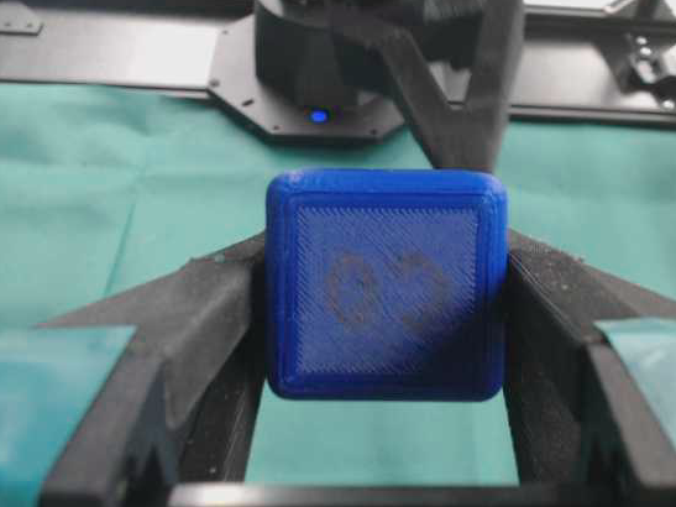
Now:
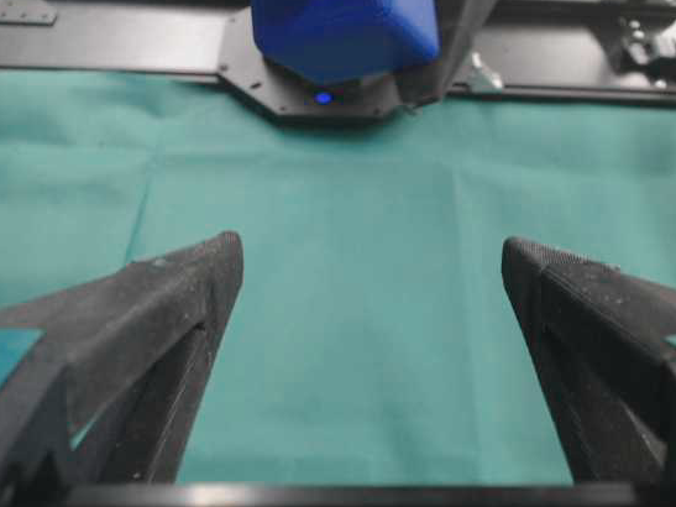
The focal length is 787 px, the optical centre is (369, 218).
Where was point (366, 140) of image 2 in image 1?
[362, 161]
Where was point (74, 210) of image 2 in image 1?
[55, 234]
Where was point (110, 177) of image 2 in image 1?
[93, 198]
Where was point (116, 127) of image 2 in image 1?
[101, 145]
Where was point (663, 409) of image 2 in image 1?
on the gripper
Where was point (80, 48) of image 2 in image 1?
[66, 60]
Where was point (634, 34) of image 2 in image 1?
[641, 51]
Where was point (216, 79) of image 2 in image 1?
[207, 95]
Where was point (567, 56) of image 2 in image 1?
[571, 74]
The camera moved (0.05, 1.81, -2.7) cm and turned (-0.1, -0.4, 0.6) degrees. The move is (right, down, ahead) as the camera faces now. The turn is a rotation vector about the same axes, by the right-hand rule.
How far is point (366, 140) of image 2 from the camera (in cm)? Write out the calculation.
In image 1: (362, 161)
Lens distortion: small
Corrected for the turn = (362, 161) rotated by (0.1, 0.4, -0.6) degrees = (367, 160)
Disparity in y = 160 − 140 = 20 px
Pixels from centre = 160 − 218 = -58 px
Depth = (focal length × move down − pixels from centre × move ahead) ÷ disparity = (787 × 1.81 − (-58) × (-2.7)) ÷ 20 = (1424.47 − 156.6) ÷ 20 = 1267.87 ÷ 20 = 63.4 cm
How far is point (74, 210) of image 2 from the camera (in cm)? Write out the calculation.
In image 1: (55, 234)
Lens distortion: small
Corrected for the turn = (55, 234) rotated by (0.1, 0.4, -0.6) degrees = (62, 236)
Disparity in y = 236 − 210 = 26 px
Pixels from centre = 236 − 218 = 18 px
Depth = (focal length × move down − pixels from centre × move ahead) ÷ disparity = (787 × 1.81 − 18 × (-2.7)) ÷ 26 = (1424.47 − (-48.6)) ÷ 26 = 1473.07 ÷ 26 = 56.7 cm
